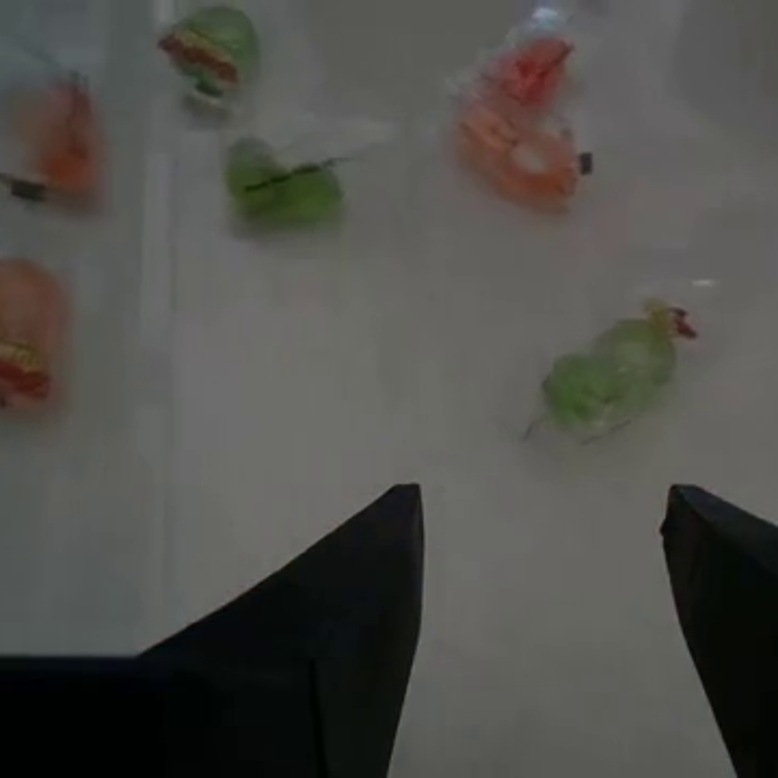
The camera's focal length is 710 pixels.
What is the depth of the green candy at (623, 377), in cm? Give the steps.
Real size ≈ 2.7 cm
Edge pixels: (598, 337), (644, 411)
Apparent size = √((644 − 598)² + (411 − 337)²) = 87 px
Distance = focal length × real size / apparent size = 710 × 2.7 / 87 = 22.0 cm
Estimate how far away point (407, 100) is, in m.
0.273
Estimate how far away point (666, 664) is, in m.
0.181
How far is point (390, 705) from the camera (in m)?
0.082
